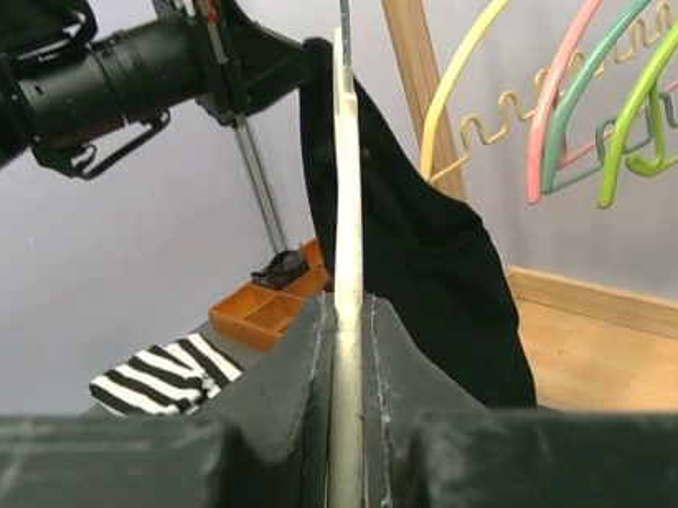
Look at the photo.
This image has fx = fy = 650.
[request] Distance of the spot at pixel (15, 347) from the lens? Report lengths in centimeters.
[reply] 97.9
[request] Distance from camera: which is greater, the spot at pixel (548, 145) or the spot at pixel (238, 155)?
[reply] spot at pixel (238, 155)
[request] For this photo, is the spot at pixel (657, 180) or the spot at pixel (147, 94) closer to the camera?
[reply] spot at pixel (147, 94)
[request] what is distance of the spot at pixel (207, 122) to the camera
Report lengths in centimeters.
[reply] 117.4
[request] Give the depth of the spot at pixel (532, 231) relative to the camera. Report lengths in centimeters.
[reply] 96.3
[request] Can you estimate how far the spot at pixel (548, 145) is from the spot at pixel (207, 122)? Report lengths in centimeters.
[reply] 85.9
